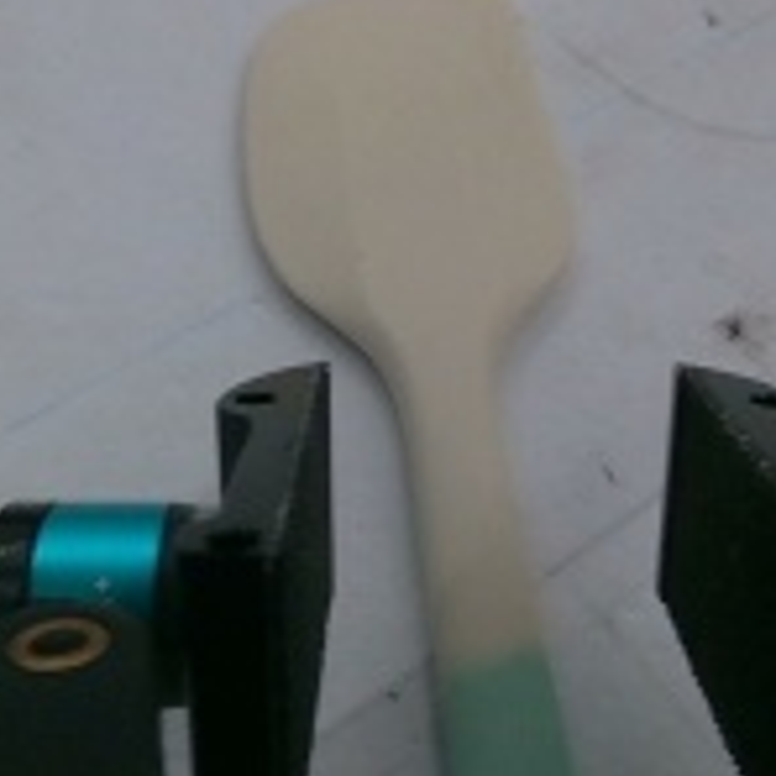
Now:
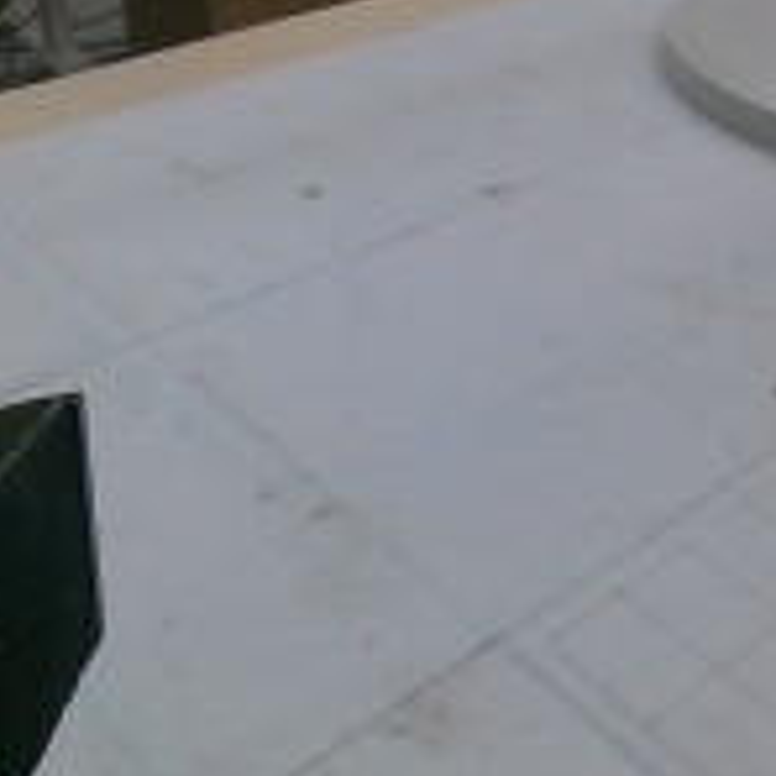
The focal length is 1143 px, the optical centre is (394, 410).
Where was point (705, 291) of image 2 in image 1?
[640, 73]
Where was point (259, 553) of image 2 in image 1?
out of view
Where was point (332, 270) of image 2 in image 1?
out of view
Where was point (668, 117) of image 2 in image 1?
out of view
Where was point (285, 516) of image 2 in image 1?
out of view
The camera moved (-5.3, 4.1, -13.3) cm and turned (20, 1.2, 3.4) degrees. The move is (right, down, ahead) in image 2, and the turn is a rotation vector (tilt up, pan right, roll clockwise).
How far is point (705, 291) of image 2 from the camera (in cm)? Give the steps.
Match in image 1: (640, 73)
Lens distortion: small
With the camera's turn undone = (640, 73) rotated by (-20, -1.2, -3.4) degrees = (597, 469)
Disparity in y = 469 - 291 = 178 px
Pixels from centre = 469 - 410 = 59 px
Depth = (focal length · move down - pixels from centre · move ahead) / disparity = (1143 · 4.1 - 59 · (-13.3)) / 178 = (4686.3 - (-784.7)) / 178 = 5471 / 178 = 30.7 cm
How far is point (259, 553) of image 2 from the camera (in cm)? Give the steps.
Match in image 1: out of view, so can't triangulate
Depth by eye ≈ 22.7 cm
